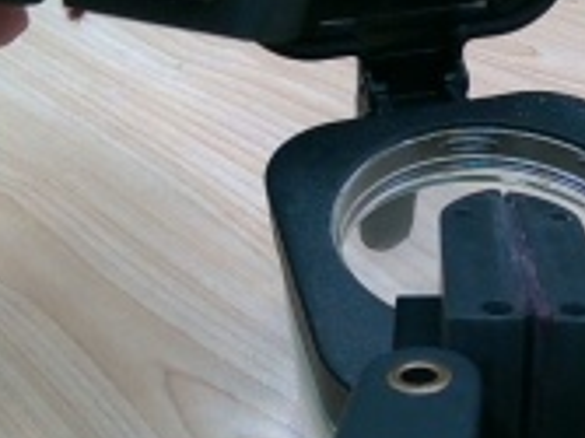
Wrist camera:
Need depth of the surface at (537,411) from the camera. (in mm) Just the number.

76

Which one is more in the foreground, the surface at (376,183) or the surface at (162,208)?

surface at (376,183)

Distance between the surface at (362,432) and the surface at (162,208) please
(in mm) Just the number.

213

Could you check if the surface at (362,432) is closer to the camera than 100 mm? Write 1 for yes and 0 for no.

1

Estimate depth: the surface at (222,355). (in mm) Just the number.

217

